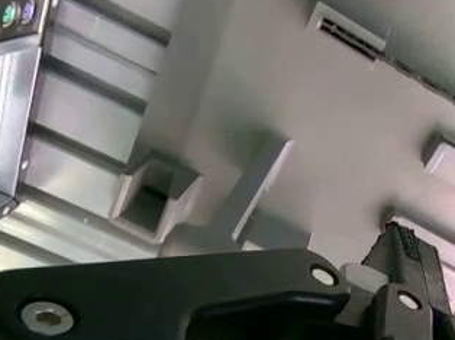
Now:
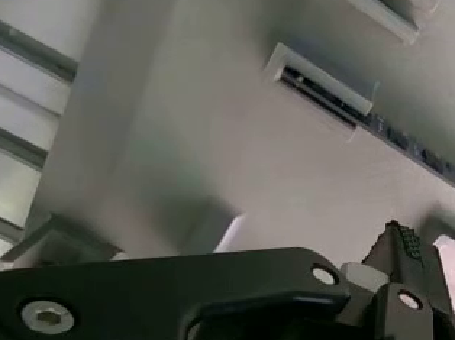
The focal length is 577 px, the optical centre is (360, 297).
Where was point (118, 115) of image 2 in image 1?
[200, 67]
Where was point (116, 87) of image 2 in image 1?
[199, 46]
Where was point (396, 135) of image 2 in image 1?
[404, 66]
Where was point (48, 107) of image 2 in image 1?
[148, 68]
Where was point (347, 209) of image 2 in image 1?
[370, 130]
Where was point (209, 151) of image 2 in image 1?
[267, 91]
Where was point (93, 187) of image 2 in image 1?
[181, 125]
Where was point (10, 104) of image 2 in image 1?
[120, 66]
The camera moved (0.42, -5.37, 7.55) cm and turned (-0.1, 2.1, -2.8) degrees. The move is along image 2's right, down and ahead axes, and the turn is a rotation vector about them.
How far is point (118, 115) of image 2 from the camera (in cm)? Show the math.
Same point in image 1: (200, 67)
Lens distortion: small
Without the rotation = (200, 67) rotated by (0.1, -2.1, 2.8) degrees = (189, 55)
Shift in x = 189 - 118 = 71 px
Pixels from centre = 189 - 360 = -171 px
Depth = (focal length * move right - pixels from centre * move ahead) / shift = (577 * 0.42 - (-171) * 7.55) / 71 = (242.34 - (-1291.05)) / 71 = 1533.39 / 71 = 21.6 cm
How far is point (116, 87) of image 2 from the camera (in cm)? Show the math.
Same point in image 1: (199, 46)
Lens distortion: small
Without the rotation = (199, 46) rotated by (0.1, -2.1, 2.8) degrees = (189, 34)
Shift in x = 189 - 116 = 73 px
Pixels from centre = 189 - 360 = -171 px
Depth = (focal length * move right - pixels from centre * move ahead) / shift = (577 * 0.42 - (-171) * 7.55) / 73 = (242.34 - (-1291.05)) / 73 = 1533.39 / 73 = 21.0 cm
